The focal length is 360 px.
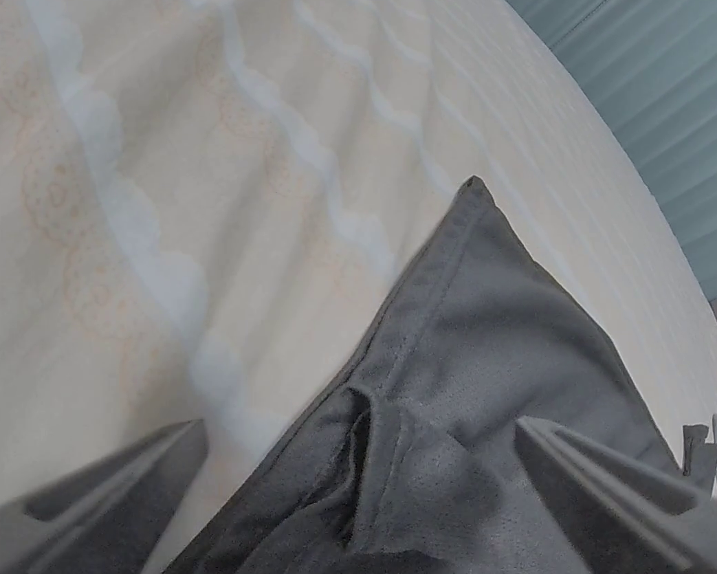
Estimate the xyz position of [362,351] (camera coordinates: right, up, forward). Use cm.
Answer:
(0.1, -2.2, 12.2)

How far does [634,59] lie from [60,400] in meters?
1.656

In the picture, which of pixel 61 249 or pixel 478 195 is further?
pixel 478 195

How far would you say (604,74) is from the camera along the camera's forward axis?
1051mm

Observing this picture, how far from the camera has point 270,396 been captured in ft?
0.328

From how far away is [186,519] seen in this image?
0.077m

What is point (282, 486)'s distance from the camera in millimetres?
91

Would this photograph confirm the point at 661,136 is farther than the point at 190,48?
Yes

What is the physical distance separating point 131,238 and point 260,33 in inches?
5.21

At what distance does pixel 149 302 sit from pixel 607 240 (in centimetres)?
43.9

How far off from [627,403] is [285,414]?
265 mm

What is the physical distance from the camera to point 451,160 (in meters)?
0.209

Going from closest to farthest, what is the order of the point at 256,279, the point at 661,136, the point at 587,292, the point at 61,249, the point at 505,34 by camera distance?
the point at 61,249, the point at 256,279, the point at 587,292, the point at 505,34, the point at 661,136

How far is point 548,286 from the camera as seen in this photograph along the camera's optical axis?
0.674 feet

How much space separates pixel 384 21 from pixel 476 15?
37.3cm

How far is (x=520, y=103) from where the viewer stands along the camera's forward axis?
1.190 ft

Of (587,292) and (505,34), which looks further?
(505,34)

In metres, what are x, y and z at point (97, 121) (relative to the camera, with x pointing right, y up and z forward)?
(-0.084, 0.051, 0.091)

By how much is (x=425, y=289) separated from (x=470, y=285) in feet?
0.100

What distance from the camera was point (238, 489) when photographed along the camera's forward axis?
0.283ft

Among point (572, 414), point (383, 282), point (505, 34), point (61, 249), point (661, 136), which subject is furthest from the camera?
point (661, 136)

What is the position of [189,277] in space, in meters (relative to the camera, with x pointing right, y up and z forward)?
(-0.049, 0.002, 0.098)

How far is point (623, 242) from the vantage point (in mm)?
404
